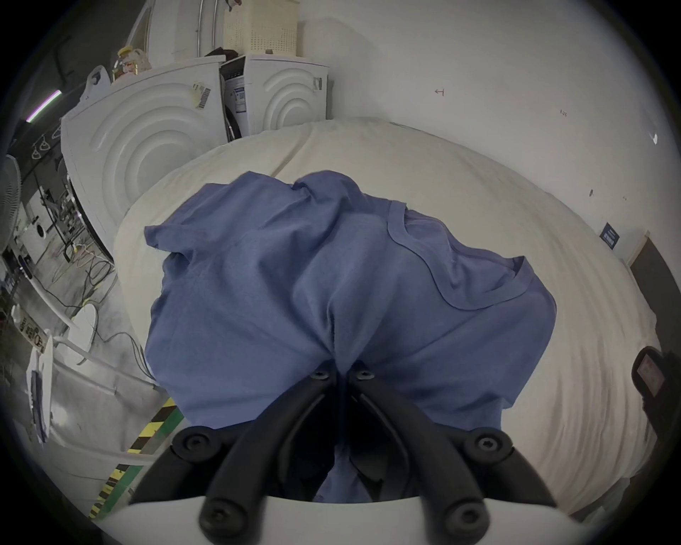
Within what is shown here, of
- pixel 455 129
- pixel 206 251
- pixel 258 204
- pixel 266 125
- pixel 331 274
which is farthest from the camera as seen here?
pixel 455 129

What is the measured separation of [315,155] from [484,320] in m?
0.393

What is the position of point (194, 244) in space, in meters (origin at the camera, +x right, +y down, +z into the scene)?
(-0.152, -0.030, 0.173)

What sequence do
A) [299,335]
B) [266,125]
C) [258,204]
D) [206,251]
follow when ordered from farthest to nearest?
[266,125], [258,204], [206,251], [299,335]

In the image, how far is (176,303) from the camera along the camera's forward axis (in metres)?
0.138

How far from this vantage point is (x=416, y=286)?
0.151m

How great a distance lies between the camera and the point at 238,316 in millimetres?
136

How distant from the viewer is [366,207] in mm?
217

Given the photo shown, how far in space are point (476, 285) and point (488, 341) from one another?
2.08 inches

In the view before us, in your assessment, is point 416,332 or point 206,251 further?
point 206,251

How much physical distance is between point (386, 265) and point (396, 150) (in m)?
0.407

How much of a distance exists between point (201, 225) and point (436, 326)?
10.32 inches

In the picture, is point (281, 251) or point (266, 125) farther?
point (266, 125)

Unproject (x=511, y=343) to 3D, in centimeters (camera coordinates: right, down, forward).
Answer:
(14.7, 6.1, 12.6)

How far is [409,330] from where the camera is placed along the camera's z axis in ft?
0.438

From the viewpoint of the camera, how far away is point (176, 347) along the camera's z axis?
11.7 cm

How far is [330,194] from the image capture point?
208 millimetres

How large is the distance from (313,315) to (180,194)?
34.5cm

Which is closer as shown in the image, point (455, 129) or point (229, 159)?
point (229, 159)

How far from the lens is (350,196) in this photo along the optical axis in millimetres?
213

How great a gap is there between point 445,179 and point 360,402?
397 millimetres

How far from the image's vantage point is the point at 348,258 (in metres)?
0.157

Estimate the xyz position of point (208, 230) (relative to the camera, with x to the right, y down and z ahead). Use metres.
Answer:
(-0.147, -0.047, 0.189)
